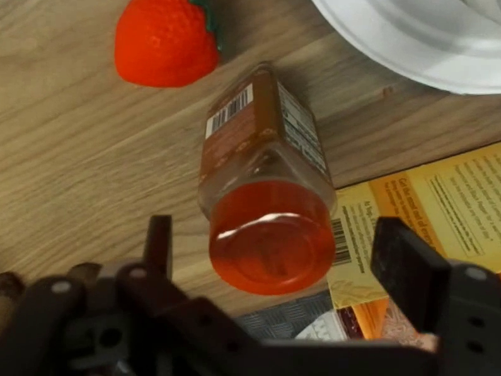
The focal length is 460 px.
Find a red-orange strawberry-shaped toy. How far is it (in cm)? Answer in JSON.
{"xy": [166, 36], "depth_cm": 18.6}
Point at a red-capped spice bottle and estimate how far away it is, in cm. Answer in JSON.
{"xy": [265, 152], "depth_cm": 17.0}
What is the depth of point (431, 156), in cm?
25.4
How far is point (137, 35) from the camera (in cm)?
18.9
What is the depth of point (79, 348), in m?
0.11
